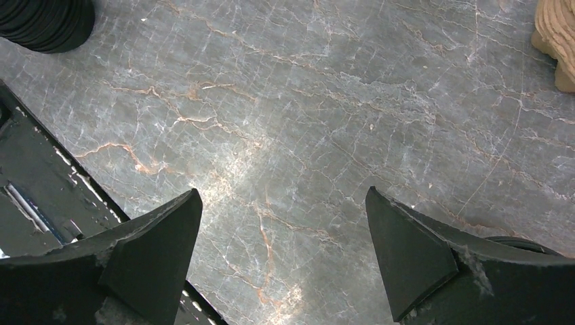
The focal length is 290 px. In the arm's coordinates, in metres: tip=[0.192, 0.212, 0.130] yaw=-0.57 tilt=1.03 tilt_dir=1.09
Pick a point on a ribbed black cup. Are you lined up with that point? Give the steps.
Ribbed black cup: pixel (49, 25)
Where the gripper would land if it went straight down: (303, 199)
Error right in the picture ≈ -0.242 m
Error up in the picture ≈ 0.167 m
Picture right, in the arm's axes = (cos(yaw), sin(yaw)) = (cos(-0.57), sin(-0.57)) = (0.842, -0.540)
Picture up, in the arm's axes = (-sin(yaw), cos(yaw)) = (0.540, 0.842)
Move = error right * picture right + error up * picture up = -0.242 * (0.842, -0.540) + 0.167 * (0.540, 0.842) = (-0.114, 0.271) m
Target = tip + move = (0.192, 0.212) + (-0.114, 0.271) = (0.078, 0.483) m
Distance to move = sqrt((-0.114)^2 + 0.271^2) = 0.294 m
Lined up (within 0.02 m)? 0.294 >= 0.02, so no
